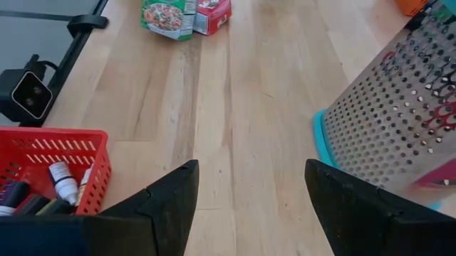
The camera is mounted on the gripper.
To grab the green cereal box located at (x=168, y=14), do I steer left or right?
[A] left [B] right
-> A
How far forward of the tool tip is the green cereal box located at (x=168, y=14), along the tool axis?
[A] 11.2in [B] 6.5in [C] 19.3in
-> A
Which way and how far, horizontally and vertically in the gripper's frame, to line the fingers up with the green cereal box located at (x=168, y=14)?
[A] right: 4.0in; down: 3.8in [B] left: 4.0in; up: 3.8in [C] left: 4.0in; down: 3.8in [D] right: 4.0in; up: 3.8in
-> B
